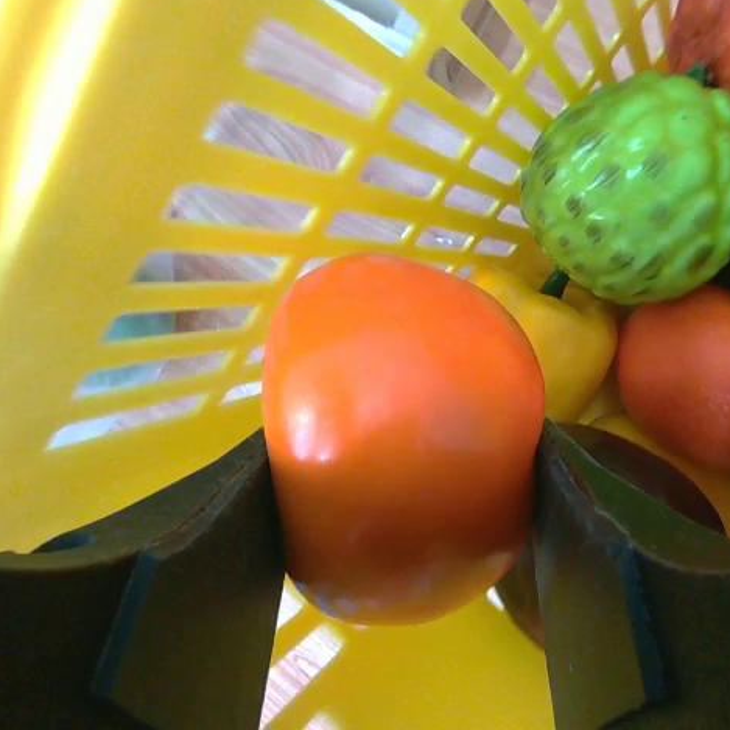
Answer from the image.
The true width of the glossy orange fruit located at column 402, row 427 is 53 mm.
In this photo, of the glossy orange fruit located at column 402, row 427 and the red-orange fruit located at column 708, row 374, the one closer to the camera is the glossy orange fruit.
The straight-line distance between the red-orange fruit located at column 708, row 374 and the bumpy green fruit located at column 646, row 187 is 71 mm.
